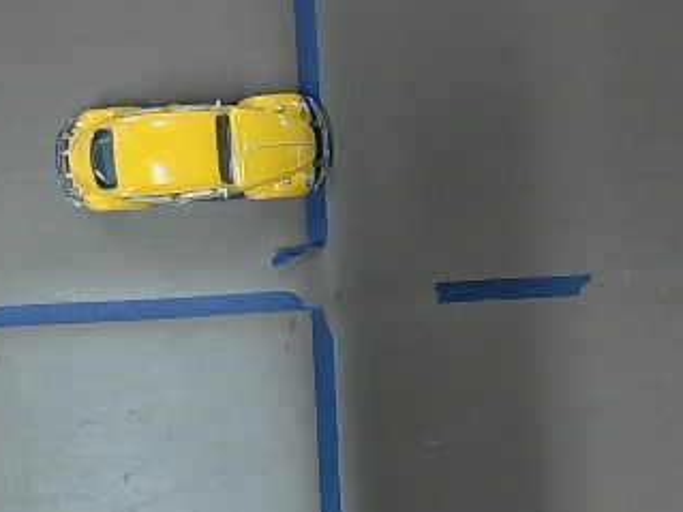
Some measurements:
| point x=275, y=33 z-depth | 0.476 meters. |
| depth at point x=90, y=354 | 0.486 meters. |
| point x=232, y=493 camera distance | 0.494 meters. |
| distance from camera to point x=240, y=202 | 0.483 meters. |
| distance camera to point x=281, y=388 | 0.491 meters. |
| est. distance point x=90, y=354 to point x=240, y=202 | 0.107 meters. |
